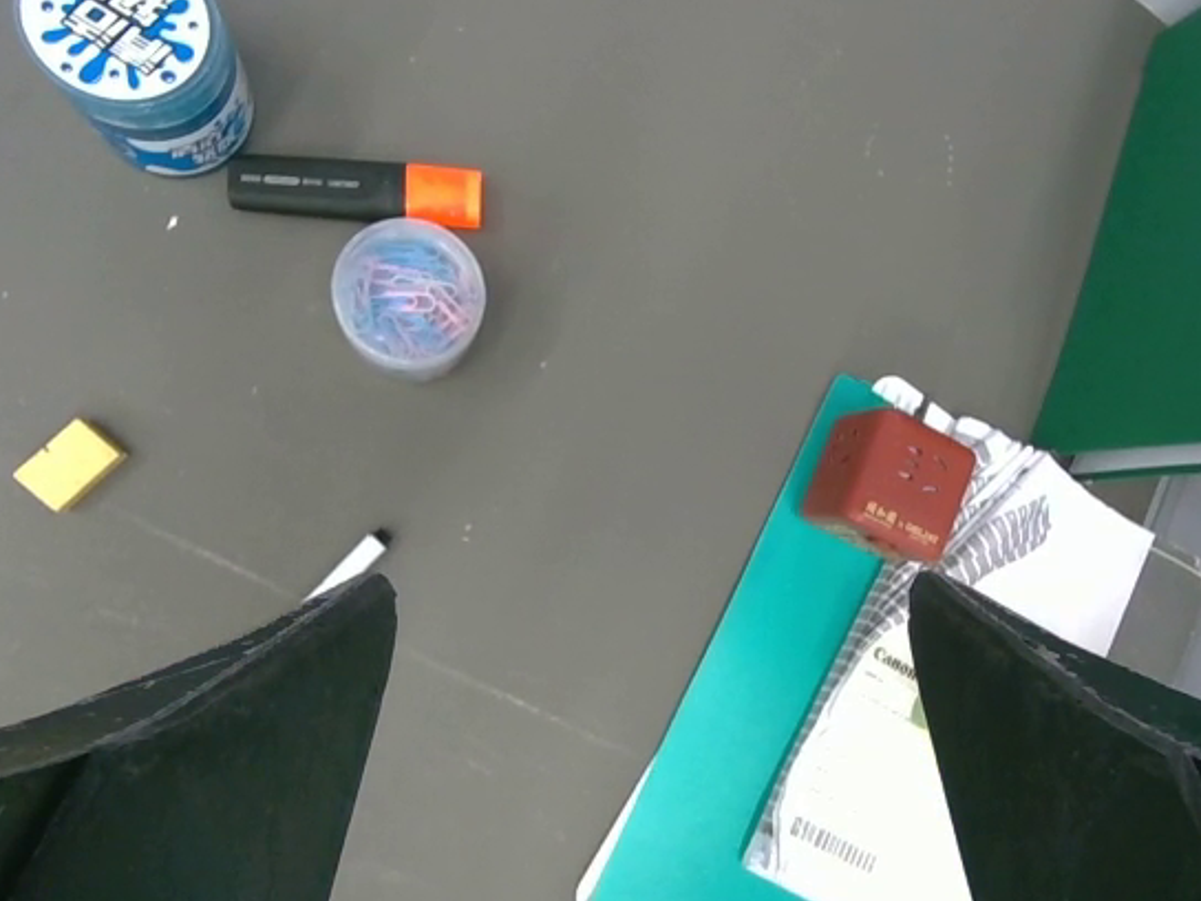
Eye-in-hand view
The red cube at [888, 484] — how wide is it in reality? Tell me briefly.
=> It's about 2.7 inches across.
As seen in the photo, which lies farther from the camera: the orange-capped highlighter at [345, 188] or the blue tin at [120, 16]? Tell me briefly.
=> I'd go with the orange-capped highlighter.
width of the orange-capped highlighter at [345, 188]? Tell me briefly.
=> Approximately 1.0 inches.
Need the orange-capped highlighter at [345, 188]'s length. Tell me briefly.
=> 4.1 inches or so.
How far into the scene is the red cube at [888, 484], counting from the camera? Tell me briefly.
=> Roughly 15.4 inches from the viewpoint.
